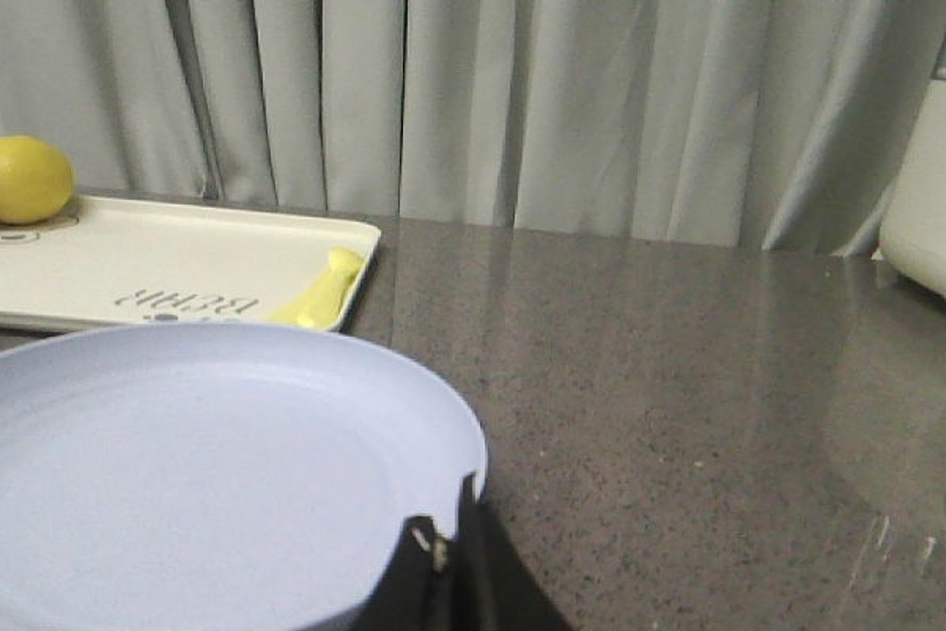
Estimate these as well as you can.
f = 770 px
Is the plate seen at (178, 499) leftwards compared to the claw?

yes

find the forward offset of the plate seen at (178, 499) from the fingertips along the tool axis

Around 16.5 centimeters to go.

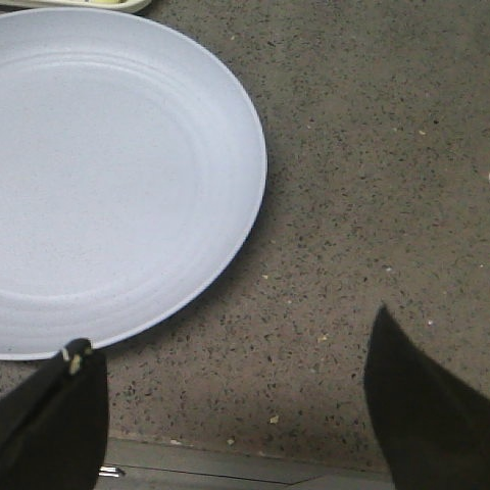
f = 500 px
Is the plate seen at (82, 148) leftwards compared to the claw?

yes

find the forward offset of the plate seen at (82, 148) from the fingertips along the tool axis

Around 20.4 centimeters to go.

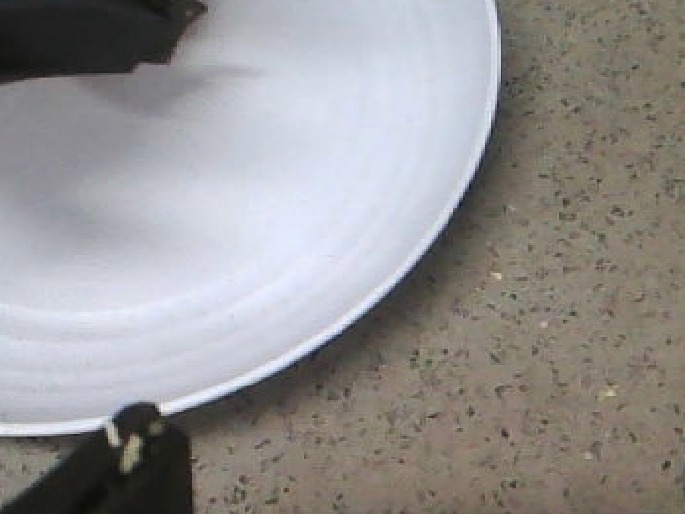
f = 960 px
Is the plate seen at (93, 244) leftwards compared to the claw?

yes

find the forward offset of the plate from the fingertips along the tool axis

Around 14.8 centimeters to go.

